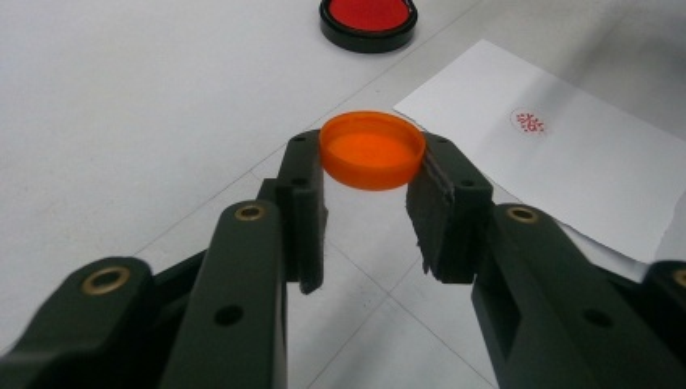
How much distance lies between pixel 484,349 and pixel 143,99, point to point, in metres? That's roughly 0.219 metres.
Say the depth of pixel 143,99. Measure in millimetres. 205 millimetres.
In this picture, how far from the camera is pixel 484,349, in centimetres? About 13.8 centimetres.
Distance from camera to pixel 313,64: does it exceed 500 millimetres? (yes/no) no
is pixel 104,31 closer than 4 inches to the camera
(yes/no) no
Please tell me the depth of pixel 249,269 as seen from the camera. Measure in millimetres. Approximately 60 millimetres.
